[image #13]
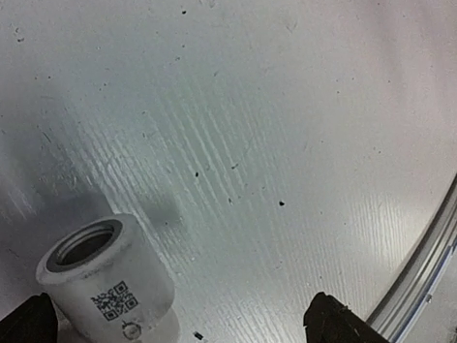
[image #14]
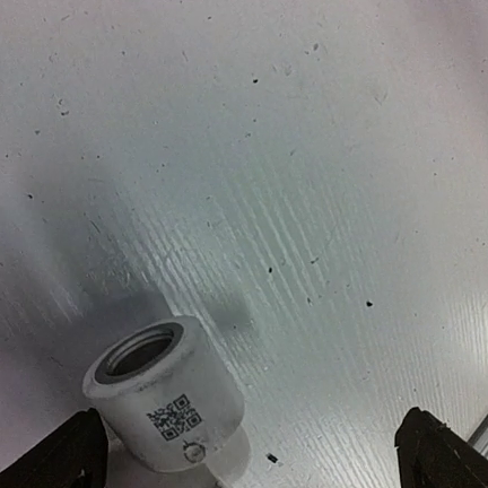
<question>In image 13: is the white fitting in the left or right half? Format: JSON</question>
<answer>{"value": "left"}</answer>
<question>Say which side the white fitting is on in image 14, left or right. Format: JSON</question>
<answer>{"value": "left"}</answer>
